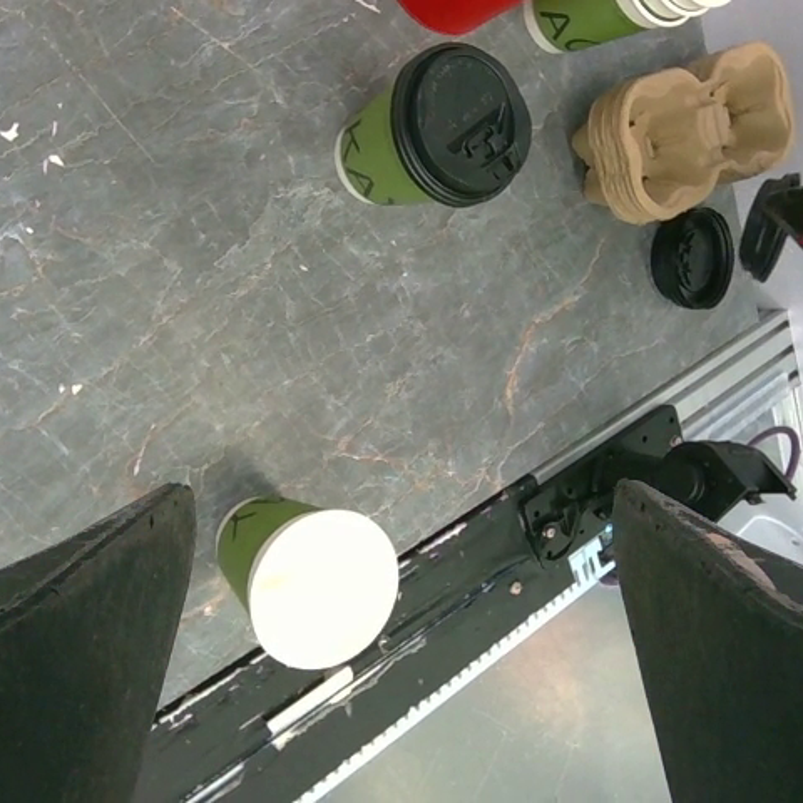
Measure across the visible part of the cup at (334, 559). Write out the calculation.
Physical size ≈ 8.4 cm
Edge pixels: (245, 608), (383, 533)
Size in pixels = √((383 - 245)² + (608 - 533)²) = 157 px
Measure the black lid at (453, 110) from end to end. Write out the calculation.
Physical size ≈ 8.6 cm
Edge pixels: (424, 52), (495, 194)
Size in pixels = √((495 - 424)² + (194 - 52)²) = 159 px
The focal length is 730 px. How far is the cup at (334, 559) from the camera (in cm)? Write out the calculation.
Depth = focal length · physical size / size in pixels = 730 · 8.4 / 157 = 39.1 cm
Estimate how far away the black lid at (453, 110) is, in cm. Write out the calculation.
Depth = focal length · physical size / size in pixels = 730 · 8.6 / 159 = 39.5 cm
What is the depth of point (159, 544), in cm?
12.6
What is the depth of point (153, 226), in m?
0.43
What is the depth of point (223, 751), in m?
0.49
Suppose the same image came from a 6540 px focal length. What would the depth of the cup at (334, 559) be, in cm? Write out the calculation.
Depth = focal length · physical size / size in pixels = 6540 · 8.4 / 157 = 349.9 cm
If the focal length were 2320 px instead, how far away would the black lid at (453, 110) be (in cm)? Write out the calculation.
Depth = focal length · physical size / size in pixels = 2320 · 8.6 / 159 = 125.5 cm
